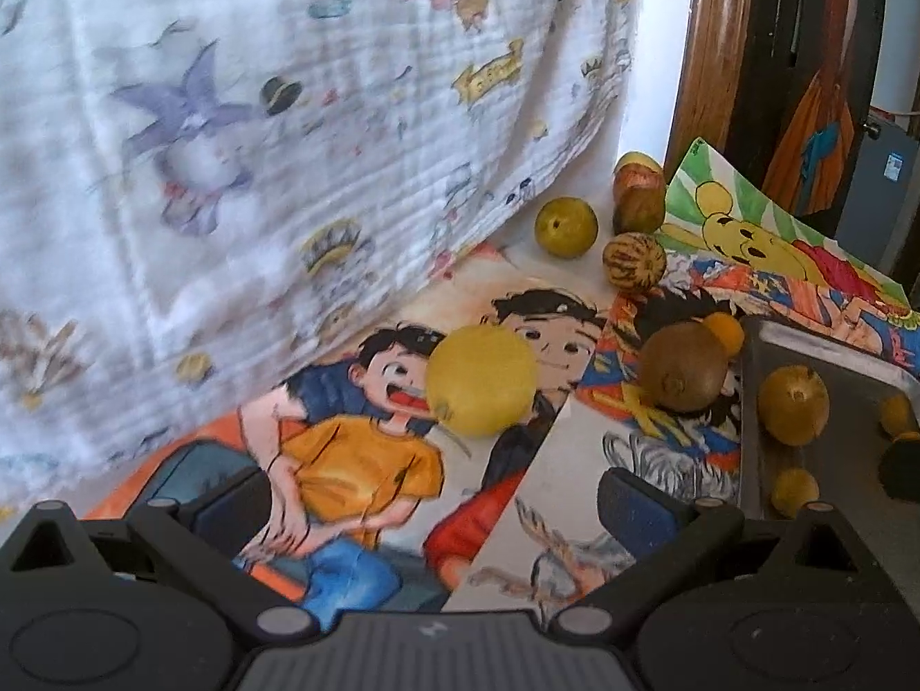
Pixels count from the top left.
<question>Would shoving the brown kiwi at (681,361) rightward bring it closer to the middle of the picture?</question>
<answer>No.</answer>
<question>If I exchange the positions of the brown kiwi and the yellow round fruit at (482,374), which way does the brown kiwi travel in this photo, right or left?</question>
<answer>Left.</answer>
